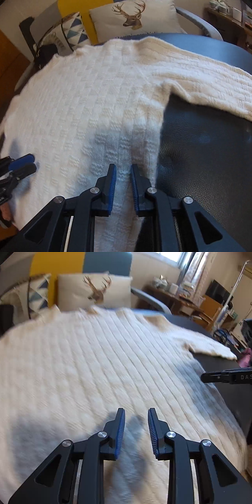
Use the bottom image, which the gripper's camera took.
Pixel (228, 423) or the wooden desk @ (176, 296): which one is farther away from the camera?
The wooden desk @ (176, 296), it's more distant.
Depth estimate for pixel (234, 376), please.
It's 137mm away.
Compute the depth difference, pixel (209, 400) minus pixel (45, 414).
Approximately 65mm.
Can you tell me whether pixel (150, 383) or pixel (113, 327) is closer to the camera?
The nearer one is pixel (150, 383).
